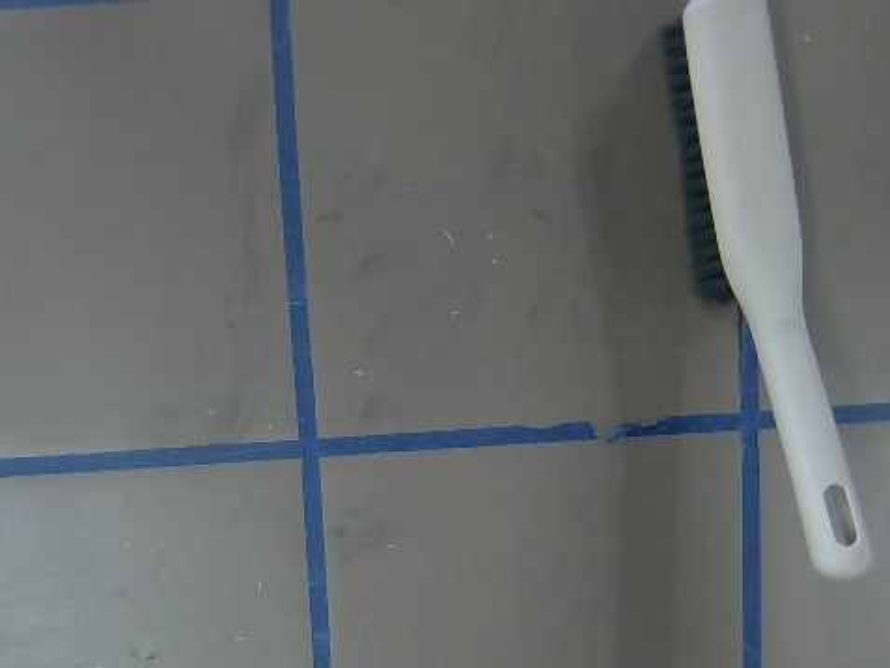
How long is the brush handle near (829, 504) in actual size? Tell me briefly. Roughly 12.0 cm at its longest.
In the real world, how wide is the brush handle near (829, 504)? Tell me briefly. 2.3 cm, roughly.
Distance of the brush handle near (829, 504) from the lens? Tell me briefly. Roughly 39.0 cm.
